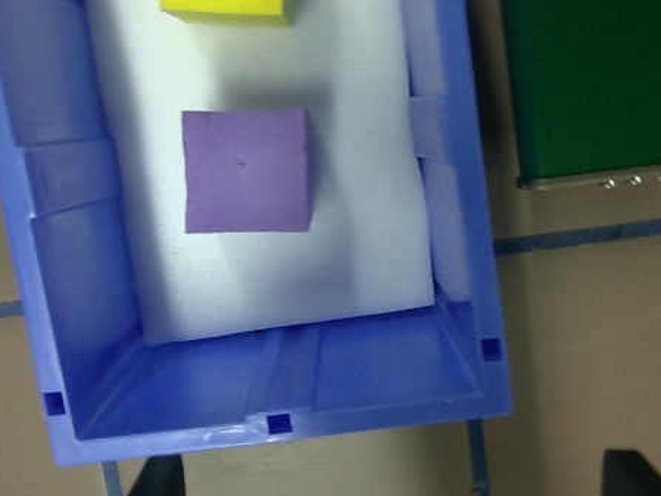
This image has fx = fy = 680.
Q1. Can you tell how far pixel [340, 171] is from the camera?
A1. About 390 millimeters.

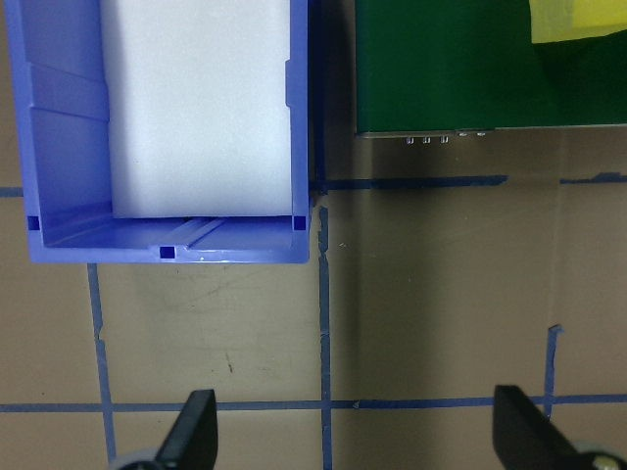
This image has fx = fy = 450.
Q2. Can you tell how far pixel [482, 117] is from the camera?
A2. About 368 millimeters.

